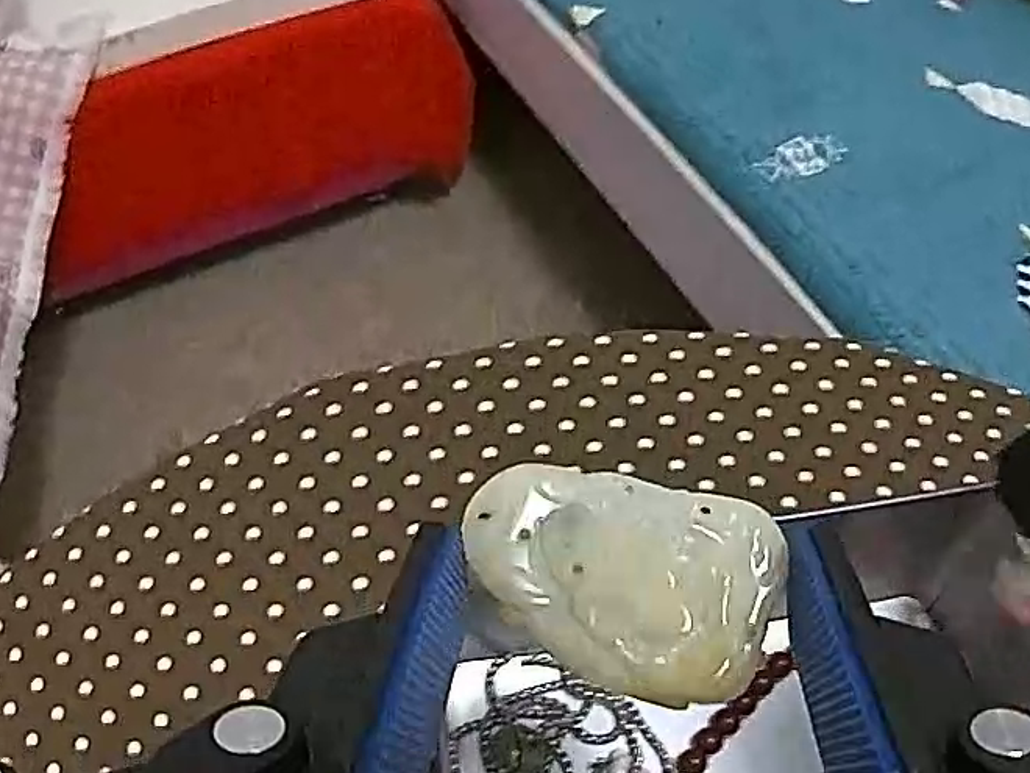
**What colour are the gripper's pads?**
The gripper's pads are blue.

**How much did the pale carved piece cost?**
The photo can't tell us what the pale carved piece cost.

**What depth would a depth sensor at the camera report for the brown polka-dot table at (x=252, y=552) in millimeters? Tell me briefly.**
260 millimetres or so.

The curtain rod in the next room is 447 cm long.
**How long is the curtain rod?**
The curtain rod is 447 cm long.

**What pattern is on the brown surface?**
The brown surface has a pattern of white polka dots.

